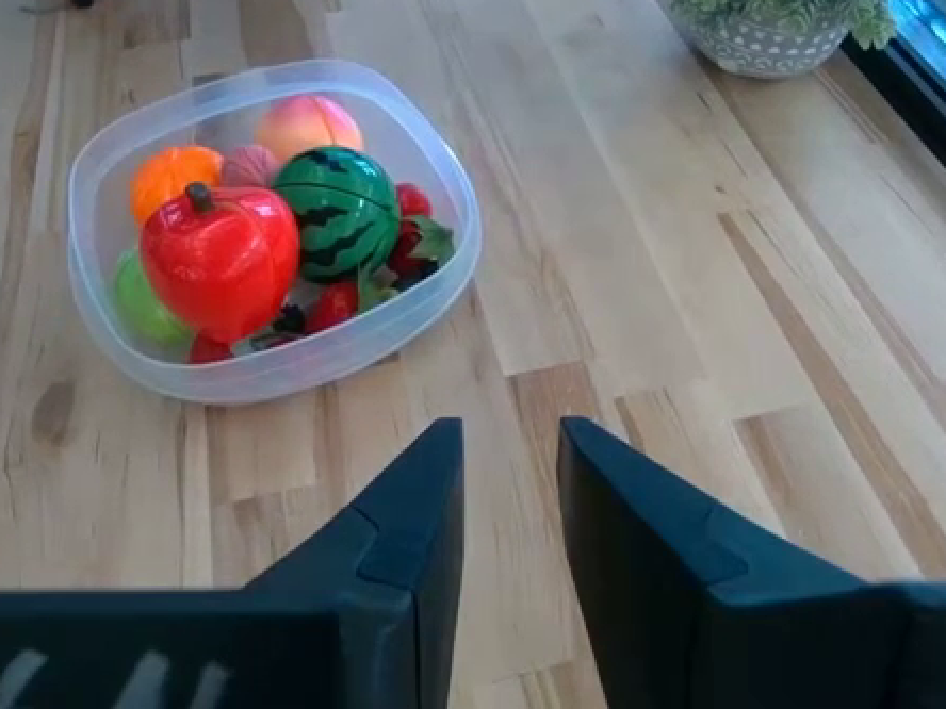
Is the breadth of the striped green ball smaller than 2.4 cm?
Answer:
no
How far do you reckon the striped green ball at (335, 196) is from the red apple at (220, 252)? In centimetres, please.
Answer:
around 5.6 cm
